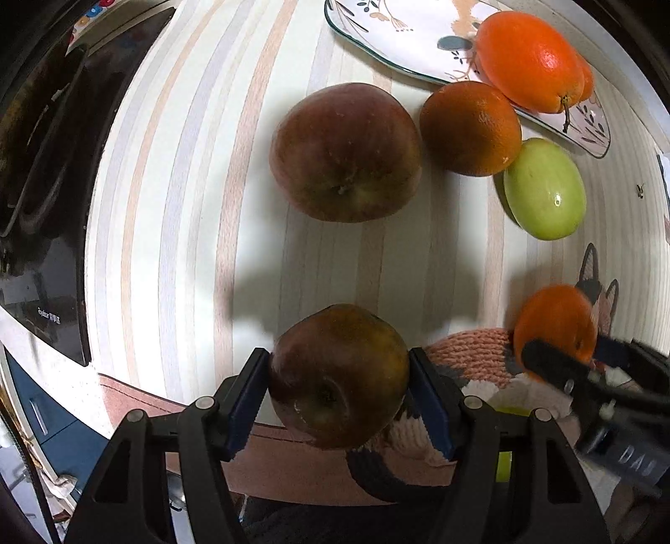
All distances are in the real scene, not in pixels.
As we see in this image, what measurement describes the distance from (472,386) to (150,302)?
221 mm

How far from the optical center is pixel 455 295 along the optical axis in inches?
5.42

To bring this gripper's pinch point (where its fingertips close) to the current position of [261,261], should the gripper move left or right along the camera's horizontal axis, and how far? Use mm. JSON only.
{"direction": "left", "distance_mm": 41}

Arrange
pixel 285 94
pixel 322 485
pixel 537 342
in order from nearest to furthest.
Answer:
pixel 537 342 → pixel 285 94 → pixel 322 485

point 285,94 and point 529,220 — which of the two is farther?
point 285,94

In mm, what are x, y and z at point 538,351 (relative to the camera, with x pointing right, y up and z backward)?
(106, -36, -101)

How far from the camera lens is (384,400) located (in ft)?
0.28

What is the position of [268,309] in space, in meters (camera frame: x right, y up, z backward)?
(-0.038, -0.015, -0.139)

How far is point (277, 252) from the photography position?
136mm

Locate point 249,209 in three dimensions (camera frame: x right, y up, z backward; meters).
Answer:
(-0.049, 0.041, -0.134)

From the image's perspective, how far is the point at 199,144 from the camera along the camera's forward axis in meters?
0.13

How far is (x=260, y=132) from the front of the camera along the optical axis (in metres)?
0.13

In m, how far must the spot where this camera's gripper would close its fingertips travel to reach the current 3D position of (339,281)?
0.04

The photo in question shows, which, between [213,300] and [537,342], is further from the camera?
[213,300]

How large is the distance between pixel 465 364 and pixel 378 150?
13.3cm

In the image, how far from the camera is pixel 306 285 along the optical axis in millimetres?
138

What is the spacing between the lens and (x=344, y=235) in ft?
0.44

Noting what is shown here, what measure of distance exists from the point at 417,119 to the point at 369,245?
0.286 ft

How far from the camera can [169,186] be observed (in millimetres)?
133

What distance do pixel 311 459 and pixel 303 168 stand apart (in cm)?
17.6

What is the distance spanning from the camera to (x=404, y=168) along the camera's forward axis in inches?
3.20

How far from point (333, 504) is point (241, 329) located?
164 millimetres

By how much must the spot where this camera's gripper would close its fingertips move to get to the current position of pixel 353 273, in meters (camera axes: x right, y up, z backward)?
(0.009, 0.040, -0.006)

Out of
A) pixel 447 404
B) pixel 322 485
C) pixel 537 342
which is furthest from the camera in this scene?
pixel 322 485

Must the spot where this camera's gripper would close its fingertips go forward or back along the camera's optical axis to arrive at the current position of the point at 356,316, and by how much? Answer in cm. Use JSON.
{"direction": "back", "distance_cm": 2.8}

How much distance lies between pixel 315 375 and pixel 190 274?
10.3 centimetres
